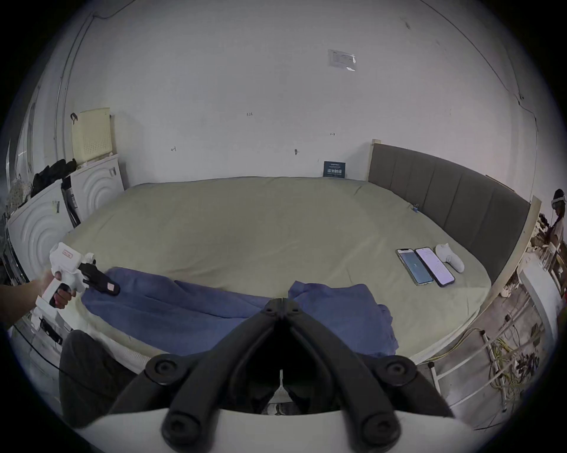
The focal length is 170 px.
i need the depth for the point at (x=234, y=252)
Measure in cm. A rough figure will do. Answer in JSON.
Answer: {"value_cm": 43}
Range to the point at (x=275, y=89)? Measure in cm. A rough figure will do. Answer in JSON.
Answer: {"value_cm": 91}
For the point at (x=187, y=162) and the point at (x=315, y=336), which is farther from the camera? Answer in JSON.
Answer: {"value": "point at (x=187, y=162)"}
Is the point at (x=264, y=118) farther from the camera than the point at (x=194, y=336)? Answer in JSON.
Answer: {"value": true}
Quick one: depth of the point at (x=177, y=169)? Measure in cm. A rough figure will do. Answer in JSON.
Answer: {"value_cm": 114}
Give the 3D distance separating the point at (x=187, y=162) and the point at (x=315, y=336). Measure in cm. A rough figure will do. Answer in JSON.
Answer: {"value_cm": 143}
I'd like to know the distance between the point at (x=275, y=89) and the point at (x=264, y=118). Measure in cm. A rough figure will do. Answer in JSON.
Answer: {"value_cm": 23}
